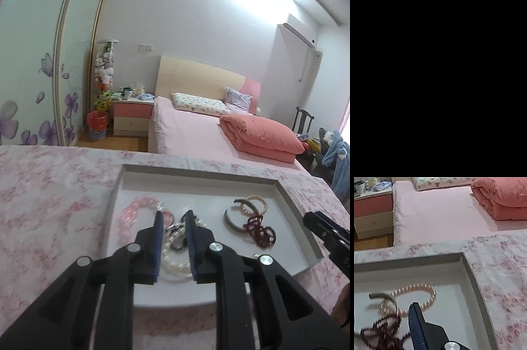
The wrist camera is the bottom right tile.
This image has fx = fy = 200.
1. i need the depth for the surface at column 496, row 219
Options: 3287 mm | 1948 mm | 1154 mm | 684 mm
1154 mm
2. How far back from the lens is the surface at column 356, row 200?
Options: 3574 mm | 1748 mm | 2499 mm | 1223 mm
1748 mm
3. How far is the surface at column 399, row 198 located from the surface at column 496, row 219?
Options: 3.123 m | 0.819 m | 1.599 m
0.819 m
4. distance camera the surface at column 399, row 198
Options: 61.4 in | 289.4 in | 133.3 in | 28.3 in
61.4 in
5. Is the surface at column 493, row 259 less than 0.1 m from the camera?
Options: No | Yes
No
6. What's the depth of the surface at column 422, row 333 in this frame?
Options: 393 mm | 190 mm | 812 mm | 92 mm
92 mm
